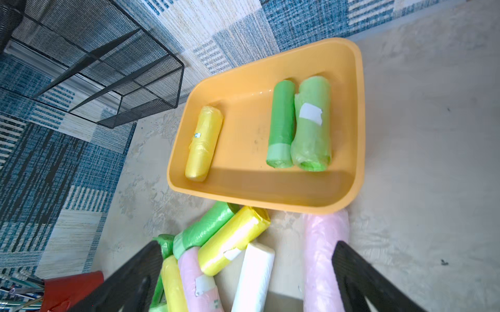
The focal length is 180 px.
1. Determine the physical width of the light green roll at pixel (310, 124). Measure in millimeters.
That'd be about 48 mm.
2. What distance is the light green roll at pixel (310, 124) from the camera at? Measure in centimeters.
The depth is 25.9 cm.
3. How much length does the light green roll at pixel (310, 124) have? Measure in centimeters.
Best guess, 14.4 cm.
